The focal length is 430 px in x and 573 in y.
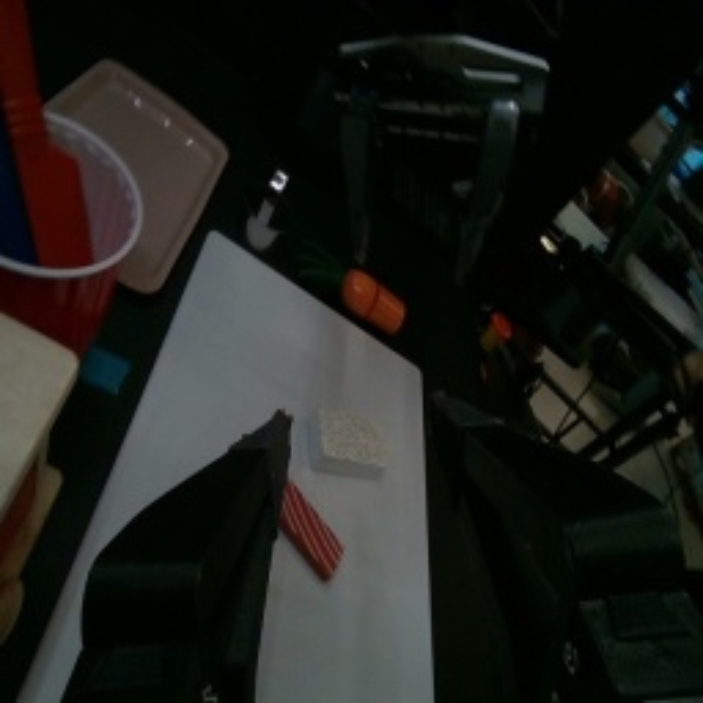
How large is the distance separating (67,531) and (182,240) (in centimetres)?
22.1

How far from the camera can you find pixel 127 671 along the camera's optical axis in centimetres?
6.8

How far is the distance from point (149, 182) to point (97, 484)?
0.246m

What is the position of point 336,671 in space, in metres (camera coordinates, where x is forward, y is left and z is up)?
(0.306, 0.006, -0.171)

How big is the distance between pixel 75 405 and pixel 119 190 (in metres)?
0.116

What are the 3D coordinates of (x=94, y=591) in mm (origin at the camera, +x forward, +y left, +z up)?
(71, 42, -30)

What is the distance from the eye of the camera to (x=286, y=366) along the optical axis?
0.412 m

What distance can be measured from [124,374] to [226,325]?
9.8 centimetres

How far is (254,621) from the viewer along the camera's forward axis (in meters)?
0.104

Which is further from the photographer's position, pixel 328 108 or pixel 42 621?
pixel 328 108

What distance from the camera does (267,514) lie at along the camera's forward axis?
4.77 inches

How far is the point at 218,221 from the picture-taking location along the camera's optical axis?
0.455 metres

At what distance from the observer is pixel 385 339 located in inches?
20.28

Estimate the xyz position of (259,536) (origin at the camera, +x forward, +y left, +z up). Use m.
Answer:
(0.116, 0.023, -0.037)

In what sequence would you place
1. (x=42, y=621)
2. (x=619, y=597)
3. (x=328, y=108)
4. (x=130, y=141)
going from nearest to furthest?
(x=619, y=597) < (x=42, y=621) < (x=130, y=141) < (x=328, y=108)

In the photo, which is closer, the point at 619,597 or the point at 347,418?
the point at 619,597

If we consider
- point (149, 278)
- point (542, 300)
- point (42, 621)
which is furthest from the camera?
point (542, 300)

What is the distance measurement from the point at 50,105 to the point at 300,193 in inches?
10.74

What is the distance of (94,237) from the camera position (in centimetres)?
29.2

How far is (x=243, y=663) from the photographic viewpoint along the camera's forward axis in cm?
9.9

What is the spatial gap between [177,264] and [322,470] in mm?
197

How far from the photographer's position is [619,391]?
2308 mm

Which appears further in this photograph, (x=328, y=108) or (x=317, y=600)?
(x=328, y=108)
